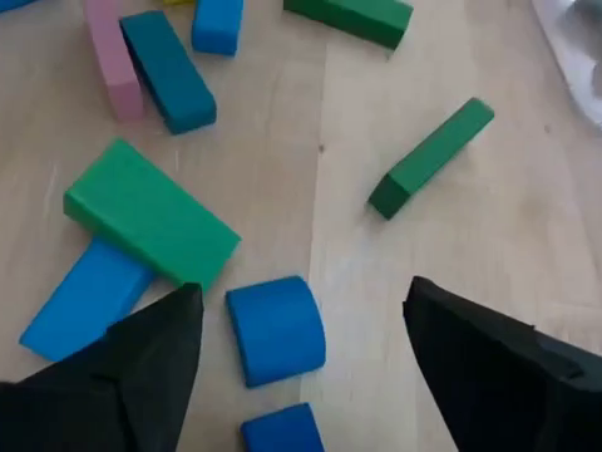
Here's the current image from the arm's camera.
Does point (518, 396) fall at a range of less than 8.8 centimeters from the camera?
Yes.
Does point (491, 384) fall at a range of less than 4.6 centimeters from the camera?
No.
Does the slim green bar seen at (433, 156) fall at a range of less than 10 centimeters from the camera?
No.
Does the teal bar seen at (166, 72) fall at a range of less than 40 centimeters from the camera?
Yes.
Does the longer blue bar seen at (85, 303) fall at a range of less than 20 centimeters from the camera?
Yes.
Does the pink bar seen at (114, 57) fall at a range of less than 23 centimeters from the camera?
Yes.
